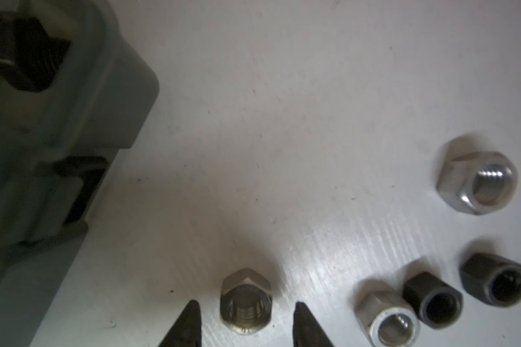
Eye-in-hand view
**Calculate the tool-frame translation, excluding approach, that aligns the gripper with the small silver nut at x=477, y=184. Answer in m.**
0.103m to the right; 0.047m up

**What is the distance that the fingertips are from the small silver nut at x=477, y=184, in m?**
about 0.116m

